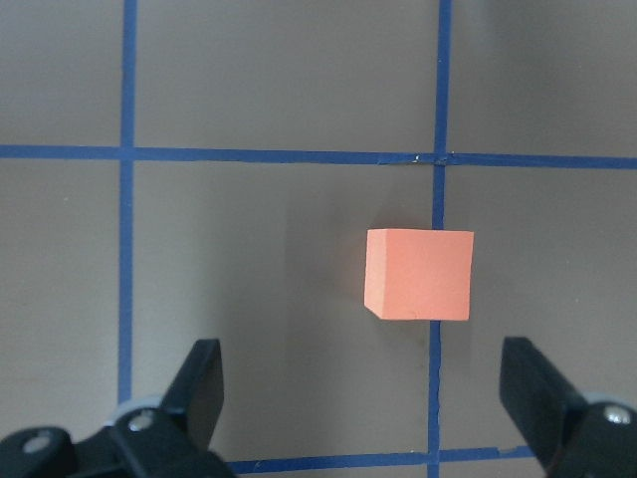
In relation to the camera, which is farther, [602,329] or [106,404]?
[602,329]

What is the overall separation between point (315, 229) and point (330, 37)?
15.2 cm

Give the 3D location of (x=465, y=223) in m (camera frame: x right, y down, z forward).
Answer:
(0.112, -0.011, 0.378)

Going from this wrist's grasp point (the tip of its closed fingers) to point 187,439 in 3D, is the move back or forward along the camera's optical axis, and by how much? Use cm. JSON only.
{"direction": "back", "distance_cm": 6.5}

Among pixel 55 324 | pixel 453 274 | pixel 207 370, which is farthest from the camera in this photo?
pixel 55 324

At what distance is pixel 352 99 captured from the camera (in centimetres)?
36.8

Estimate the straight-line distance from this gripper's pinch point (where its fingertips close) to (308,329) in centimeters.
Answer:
21.0

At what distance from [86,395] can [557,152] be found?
0.419 metres

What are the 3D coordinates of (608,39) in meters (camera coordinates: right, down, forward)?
(0.237, -0.167, 0.390)

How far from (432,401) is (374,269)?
4.90 inches

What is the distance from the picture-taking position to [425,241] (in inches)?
12.33

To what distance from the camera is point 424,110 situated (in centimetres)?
37.4

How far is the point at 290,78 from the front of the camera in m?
0.363

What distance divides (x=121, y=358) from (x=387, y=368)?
0.204 meters

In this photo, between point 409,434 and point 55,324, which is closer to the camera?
point 55,324

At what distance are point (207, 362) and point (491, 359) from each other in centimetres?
31.0

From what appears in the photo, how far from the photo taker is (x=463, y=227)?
378 millimetres

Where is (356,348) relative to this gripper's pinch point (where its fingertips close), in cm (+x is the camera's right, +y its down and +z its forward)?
(1.2, 4.9, 21.0)

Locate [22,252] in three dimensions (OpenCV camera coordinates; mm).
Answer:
(-225, 11, 343)

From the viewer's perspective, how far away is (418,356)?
1.227 feet

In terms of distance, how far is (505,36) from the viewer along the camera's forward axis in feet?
1.249

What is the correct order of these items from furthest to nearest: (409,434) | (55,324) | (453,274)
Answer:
(409,434) > (55,324) > (453,274)

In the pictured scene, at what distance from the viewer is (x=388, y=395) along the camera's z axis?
37.1 centimetres

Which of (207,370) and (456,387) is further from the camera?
(456,387)

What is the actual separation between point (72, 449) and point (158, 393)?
0.911ft

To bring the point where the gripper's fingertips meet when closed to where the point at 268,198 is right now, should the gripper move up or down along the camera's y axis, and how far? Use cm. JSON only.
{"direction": "up", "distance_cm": 6.8}

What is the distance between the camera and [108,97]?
13.77 inches
